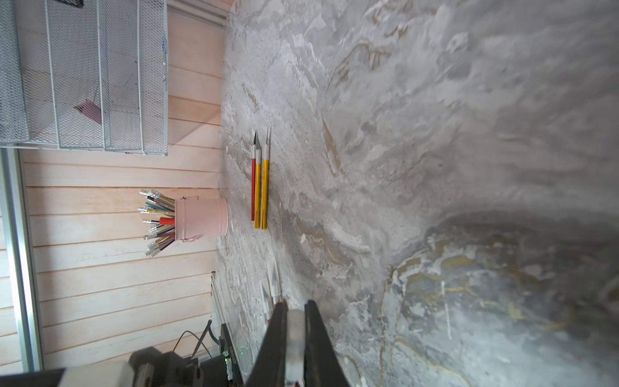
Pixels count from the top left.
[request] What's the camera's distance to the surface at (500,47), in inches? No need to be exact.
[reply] It's 4 in away.
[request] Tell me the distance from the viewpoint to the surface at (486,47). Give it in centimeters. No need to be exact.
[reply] It's 9 cm away.
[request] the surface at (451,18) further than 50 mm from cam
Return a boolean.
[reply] True
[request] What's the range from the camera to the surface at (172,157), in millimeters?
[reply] Approximately 614 mm.
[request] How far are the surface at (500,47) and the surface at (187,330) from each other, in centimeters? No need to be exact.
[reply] ~96 cm
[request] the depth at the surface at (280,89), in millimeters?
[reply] Roughly 277 mm from the viewpoint.
